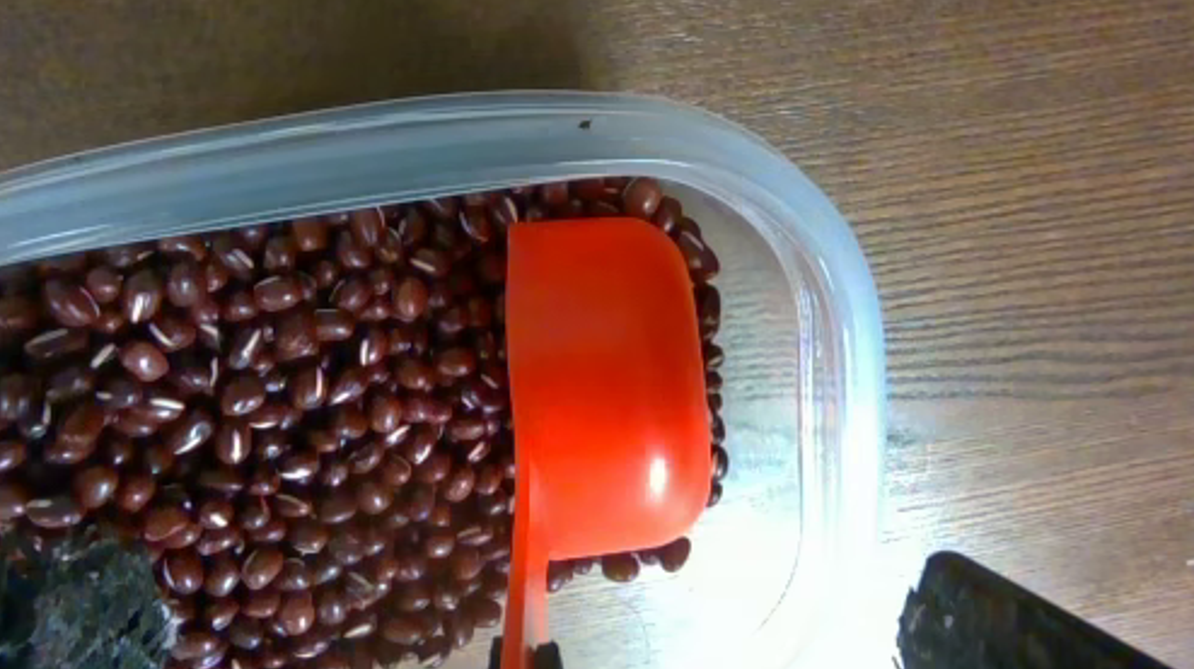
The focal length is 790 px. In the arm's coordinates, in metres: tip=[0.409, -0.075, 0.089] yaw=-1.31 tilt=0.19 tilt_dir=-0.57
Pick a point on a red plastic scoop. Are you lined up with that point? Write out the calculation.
Red plastic scoop: at (610, 411)
Where the gripper would land: (502, 405)
Gap right in the picture ≈ 0.015 m
Gap up in the picture ≈ 0.009 m
Picture right, in the arm's axes = (cos(yaw), sin(yaw)) = (cos(-1.31), sin(-1.31)) = (0.258, -0.966)
Picture up, in the arm's axes = (-sin(yaw), cos(yaw)) = (0.966, 0.258)
Move = gap right × picture right + gap up × picture up = 0.015 × (0.258, -0.966) + 0.009 × (0.966, 0.258) = (0.013, -0.012) m
New position = tip + move = (0.409, -0.075) + (0.013, -0.012) = (0.422, -0.087) m
Distance to move = √(0.013² + (-0.012)²) = 0.018 m
Lined up (within 0.02 m)? 0.018 < 0.02, so yes
